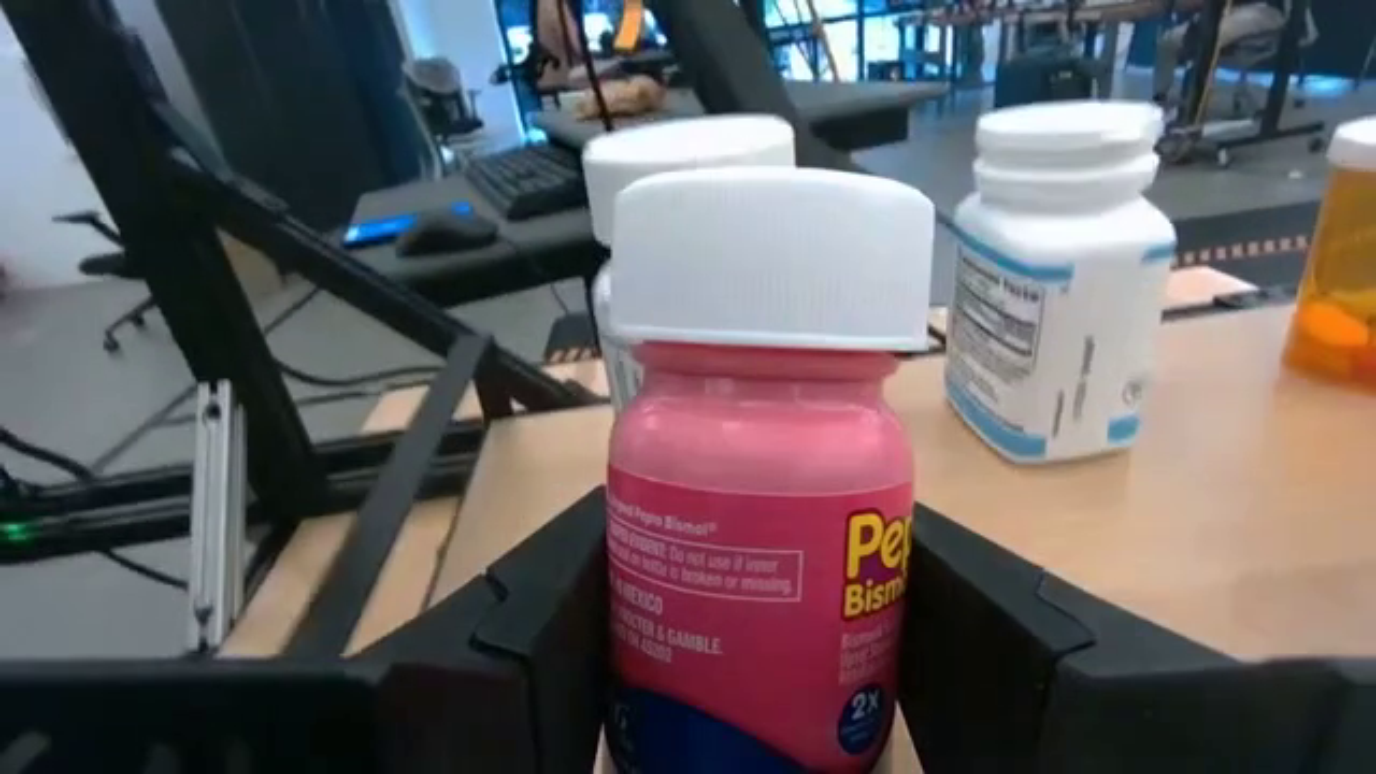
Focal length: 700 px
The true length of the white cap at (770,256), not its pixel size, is 3 centimeters.
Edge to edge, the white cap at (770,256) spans 2 centimeters.
